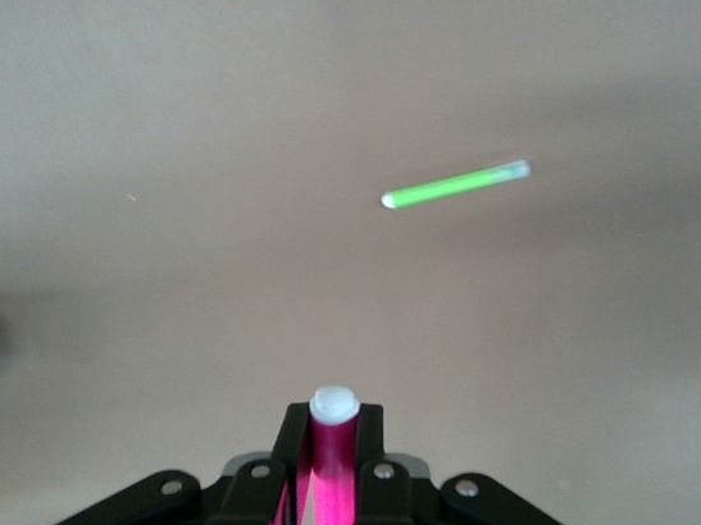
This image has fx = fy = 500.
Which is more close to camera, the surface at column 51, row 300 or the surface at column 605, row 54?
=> surface at column 605, row 54
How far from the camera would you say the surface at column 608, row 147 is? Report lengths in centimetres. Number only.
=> 43.2
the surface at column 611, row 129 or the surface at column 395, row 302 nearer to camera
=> surface at column 611, row 129
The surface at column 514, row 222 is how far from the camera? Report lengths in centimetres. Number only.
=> 46.6
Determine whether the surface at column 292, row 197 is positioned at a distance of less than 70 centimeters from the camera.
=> Yes
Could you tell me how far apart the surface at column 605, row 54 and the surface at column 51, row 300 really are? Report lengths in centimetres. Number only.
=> 59.1
